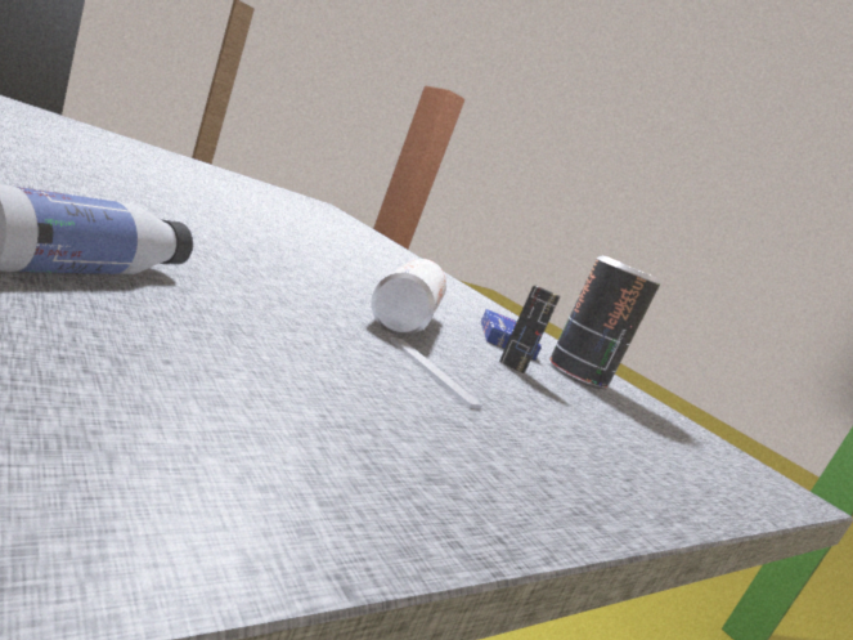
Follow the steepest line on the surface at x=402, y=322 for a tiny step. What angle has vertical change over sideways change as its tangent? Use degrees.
90°.
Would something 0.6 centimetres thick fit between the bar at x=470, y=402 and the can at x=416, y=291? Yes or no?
Yes.
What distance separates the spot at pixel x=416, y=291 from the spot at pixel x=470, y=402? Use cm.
12.2 centimetres.
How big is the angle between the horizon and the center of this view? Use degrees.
12°.
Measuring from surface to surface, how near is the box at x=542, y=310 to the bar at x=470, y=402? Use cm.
10.9 centimetres.
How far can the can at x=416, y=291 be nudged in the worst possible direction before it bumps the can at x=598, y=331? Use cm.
12.7 centimetres.
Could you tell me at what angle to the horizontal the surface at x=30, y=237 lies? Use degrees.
81°.
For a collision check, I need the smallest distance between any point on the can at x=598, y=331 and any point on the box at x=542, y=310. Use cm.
6.3 centimetres.
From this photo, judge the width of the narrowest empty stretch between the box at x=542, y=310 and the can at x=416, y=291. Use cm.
7.1 centimetres.
